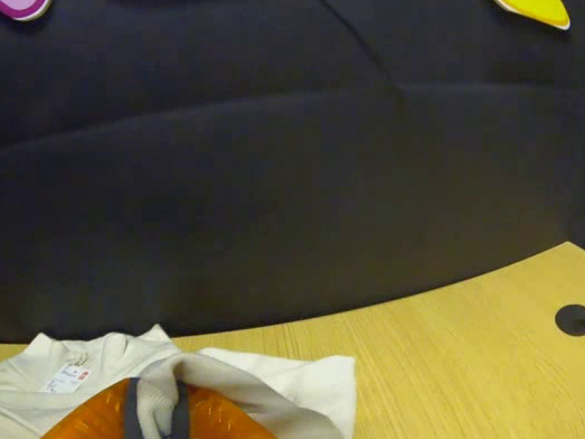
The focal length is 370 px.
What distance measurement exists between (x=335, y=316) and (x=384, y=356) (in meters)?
0.08

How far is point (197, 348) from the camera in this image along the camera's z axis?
308 millimetres

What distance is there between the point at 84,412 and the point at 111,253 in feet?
0.63

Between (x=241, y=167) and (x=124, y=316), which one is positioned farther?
(x=124, y=316)

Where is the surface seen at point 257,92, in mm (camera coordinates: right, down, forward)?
(-17, -91, 218)

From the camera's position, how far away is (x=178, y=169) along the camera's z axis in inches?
9.16

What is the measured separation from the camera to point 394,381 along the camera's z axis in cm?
25.1

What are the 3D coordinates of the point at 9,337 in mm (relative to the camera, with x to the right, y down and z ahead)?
(-306, 161, 292)

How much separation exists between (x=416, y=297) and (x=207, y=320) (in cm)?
21.5

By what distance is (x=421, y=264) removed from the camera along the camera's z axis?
333 mm

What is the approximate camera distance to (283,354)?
297mm

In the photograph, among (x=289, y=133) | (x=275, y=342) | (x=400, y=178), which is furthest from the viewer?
(x=275, y=342)

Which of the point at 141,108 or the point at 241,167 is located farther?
the point at 241,167

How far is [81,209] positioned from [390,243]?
258mm

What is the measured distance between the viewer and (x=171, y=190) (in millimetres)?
240

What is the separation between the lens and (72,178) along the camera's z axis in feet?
0.70

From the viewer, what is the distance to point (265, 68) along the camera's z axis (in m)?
0.21

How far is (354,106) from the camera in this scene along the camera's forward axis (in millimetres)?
239

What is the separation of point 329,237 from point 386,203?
0.06m

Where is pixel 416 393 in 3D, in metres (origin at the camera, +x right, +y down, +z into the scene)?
(0.109, 0.140, 0.234)

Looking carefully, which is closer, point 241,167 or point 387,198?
point 241,167

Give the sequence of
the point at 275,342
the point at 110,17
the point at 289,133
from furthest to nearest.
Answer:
the point at 275,342 > the point at 289,133 > the point at 110,17

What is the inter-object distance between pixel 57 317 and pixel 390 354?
318mm
